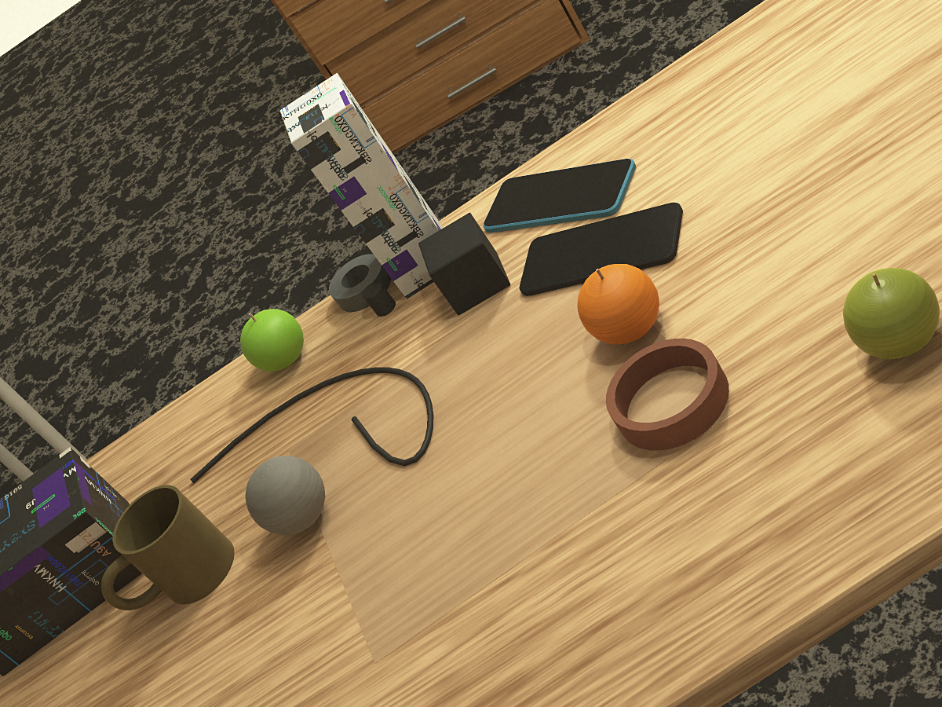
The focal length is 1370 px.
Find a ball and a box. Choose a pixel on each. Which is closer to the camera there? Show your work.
Ball: at (285, 495), depth ≈ 112.6 cm
Box: at (363, 180), depth ≈ 124.6 cm
Compare the depths: 112.6 < 124.6
Closer: ball
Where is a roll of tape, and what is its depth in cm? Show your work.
Position in the image: (680, 422)
Opposite edges: (616, 425), (719, 363)
Apparent size = sqrt((719 - 616)^2 + (425 - 363)^2) = 120 px
Actual size ≈ 8.9 cm
Distance = focal length * actual size / apparent size = 1370 * 8.9 / 120 = 101.6 cm
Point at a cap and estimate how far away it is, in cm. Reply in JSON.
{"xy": [378, 298], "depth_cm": 131.5}
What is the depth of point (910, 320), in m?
0.935
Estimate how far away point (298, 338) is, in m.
1.330
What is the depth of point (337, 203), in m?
1.252
